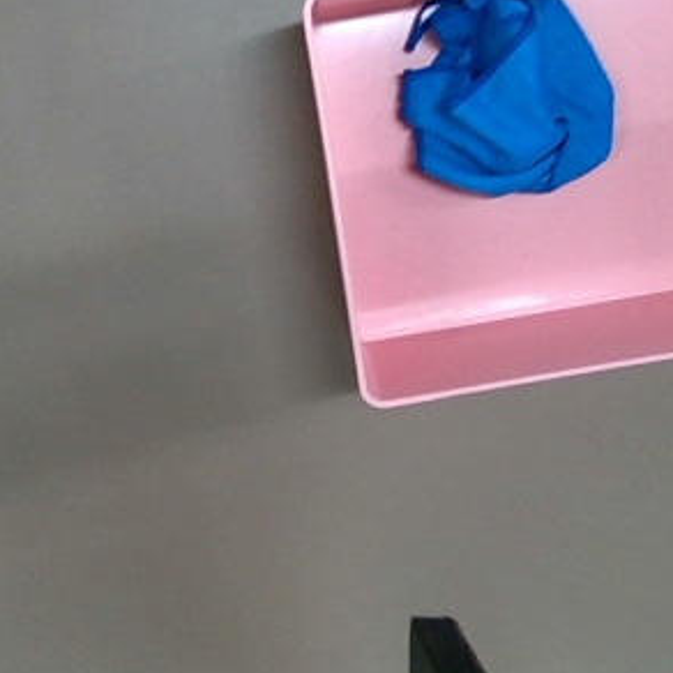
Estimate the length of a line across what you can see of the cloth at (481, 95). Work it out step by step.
Physical size ≈ 12.8 cm
Opposite edges: (404, 122), (598, 57)
Size in pixels = √((598 − 404)² + (122 − 57)²) = 205 px
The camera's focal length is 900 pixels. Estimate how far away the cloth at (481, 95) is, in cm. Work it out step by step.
Distance = focal length × physical size ÷ size in pixels = 900 × 12.8 ÷ 205 = 56.2 cm
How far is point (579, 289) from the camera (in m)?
0.611
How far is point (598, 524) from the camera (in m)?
0.654
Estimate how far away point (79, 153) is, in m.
0.597
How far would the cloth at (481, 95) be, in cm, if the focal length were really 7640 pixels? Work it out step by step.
Distance = focal length × physical size ÷ size in pixels = 7640 × 12.8 ÷ 205 = 477.0 cm
